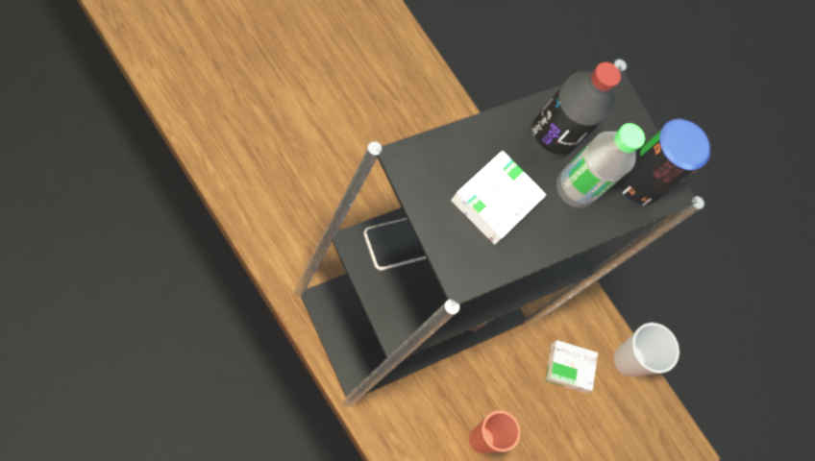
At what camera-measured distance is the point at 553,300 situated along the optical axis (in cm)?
167.2

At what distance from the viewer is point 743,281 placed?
2737 millimetres

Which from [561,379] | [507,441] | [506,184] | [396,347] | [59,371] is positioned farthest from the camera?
[59,371]

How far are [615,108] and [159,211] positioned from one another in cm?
141.9

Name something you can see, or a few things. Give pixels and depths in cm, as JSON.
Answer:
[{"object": "can", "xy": [665, 161], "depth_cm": 112.6}, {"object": "cup", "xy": [649, 350], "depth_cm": 182.2}]

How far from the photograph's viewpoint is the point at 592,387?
176.5 cm

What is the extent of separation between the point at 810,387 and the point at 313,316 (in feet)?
5.40

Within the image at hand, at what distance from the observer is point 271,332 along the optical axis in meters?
2.33

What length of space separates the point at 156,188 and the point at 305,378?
605 millimetres

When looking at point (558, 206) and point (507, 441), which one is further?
point (507, 441)

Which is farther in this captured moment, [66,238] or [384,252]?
[66,238]

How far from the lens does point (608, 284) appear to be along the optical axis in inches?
103.19

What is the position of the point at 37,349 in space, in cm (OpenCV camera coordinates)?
(-84.8, 27.2, 218.1)

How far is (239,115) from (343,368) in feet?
1.70

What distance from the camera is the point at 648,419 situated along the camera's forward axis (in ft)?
5.92

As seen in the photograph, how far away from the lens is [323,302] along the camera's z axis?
5.618 feet

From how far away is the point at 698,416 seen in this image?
2551mm

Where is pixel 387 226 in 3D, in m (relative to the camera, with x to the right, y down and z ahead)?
(-0.030, -0.007, 1.452)
